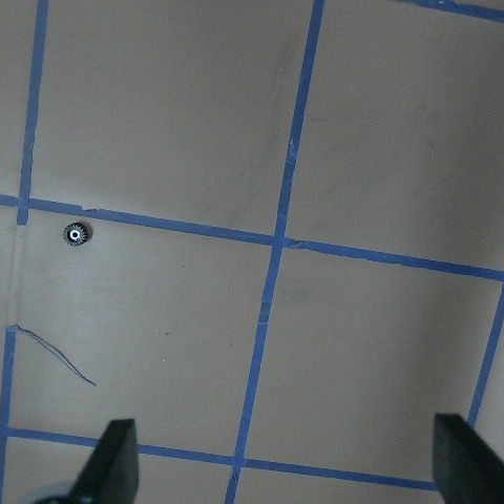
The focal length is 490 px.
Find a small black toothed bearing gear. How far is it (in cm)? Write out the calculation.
Location: (77, 233)
Edge pixels: (65, 241), (88, 226)
Apparent span = √((88 − 65)² + (241 − 226)²) = 27 px
Actual span ≈ 2.6 cm
Distance from the camera = focal length × actual span / apparent span = 490 × 2.6 / 27 = 47.2 cm
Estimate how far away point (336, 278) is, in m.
0.487
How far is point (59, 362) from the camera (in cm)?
49.3
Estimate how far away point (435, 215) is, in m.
0.479
